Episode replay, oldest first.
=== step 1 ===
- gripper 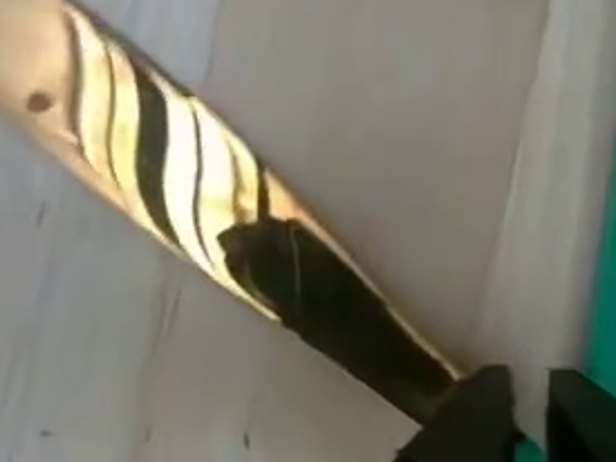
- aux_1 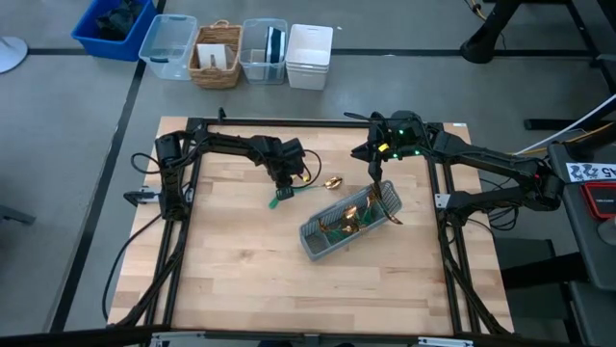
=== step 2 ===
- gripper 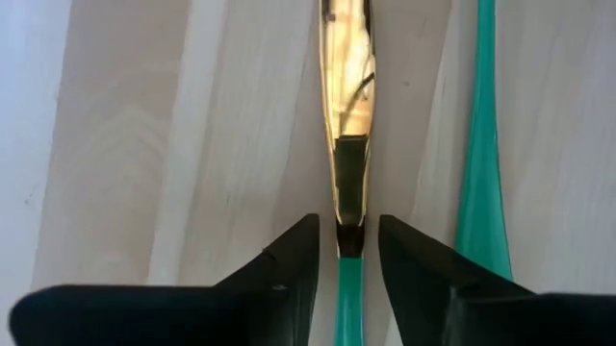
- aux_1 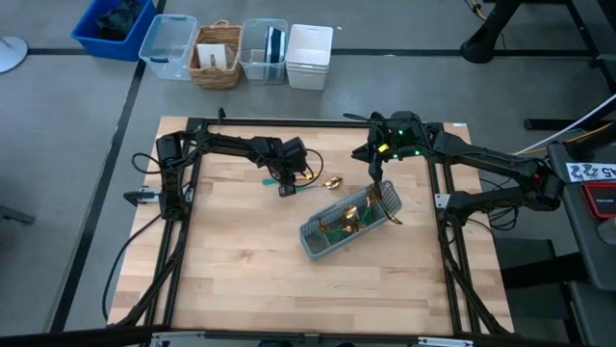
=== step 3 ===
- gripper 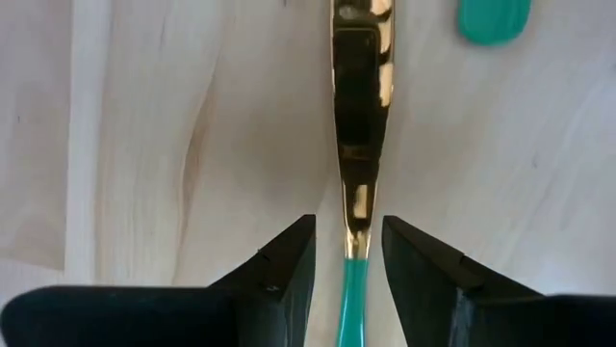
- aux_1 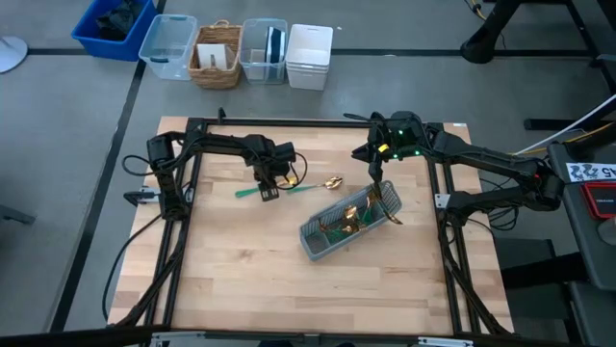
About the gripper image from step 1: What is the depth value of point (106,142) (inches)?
4.4

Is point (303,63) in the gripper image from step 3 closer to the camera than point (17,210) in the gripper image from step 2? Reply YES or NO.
YES.

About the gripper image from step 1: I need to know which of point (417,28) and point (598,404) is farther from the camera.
point (417,28)

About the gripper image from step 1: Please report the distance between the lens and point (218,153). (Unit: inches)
4.3

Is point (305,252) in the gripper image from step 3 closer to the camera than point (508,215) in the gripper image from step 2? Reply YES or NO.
YES.

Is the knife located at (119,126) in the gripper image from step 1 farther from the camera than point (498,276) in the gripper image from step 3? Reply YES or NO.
YES.

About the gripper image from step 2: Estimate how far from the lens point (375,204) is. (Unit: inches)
4.5

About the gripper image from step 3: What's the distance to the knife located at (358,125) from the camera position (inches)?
4.0

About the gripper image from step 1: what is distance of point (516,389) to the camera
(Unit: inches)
4.2

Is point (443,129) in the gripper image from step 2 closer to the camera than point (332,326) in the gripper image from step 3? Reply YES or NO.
YES.

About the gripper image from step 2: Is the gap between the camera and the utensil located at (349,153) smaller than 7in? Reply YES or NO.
YES.

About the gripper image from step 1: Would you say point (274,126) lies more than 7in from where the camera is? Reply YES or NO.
NO.

